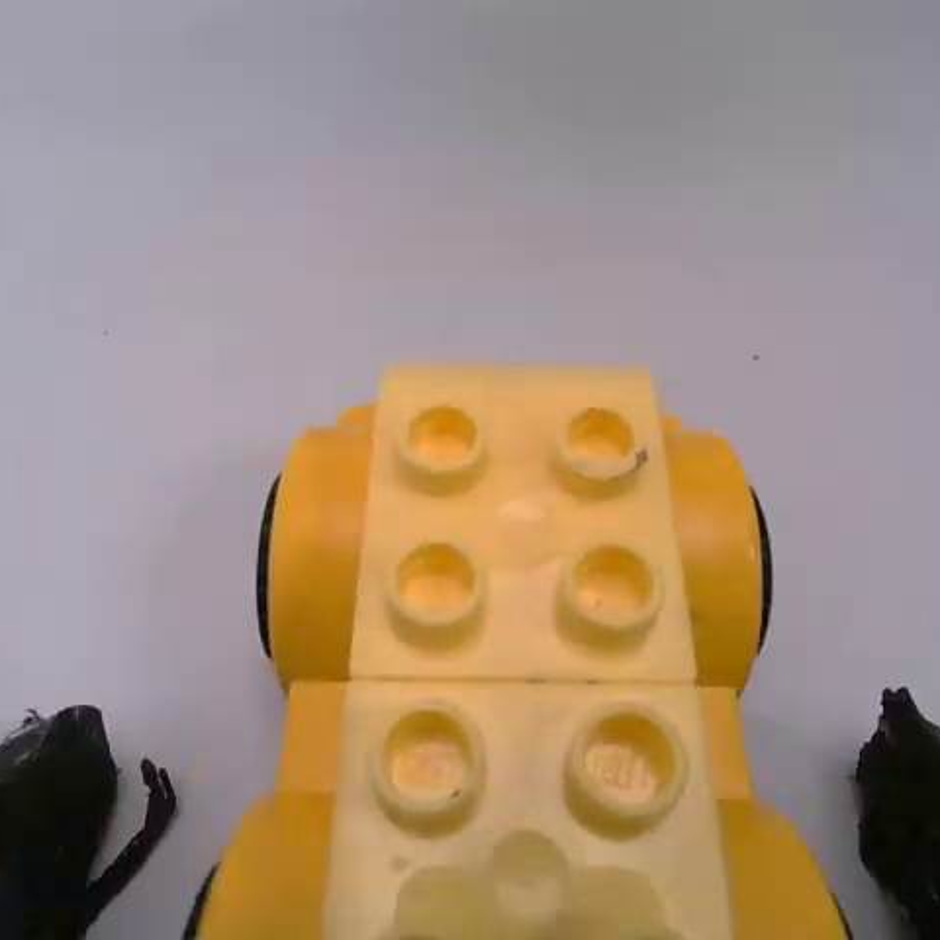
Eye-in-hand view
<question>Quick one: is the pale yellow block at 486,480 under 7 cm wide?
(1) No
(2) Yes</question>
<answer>2</answer>
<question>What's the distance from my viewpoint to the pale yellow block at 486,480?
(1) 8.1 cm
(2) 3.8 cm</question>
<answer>1</answer>
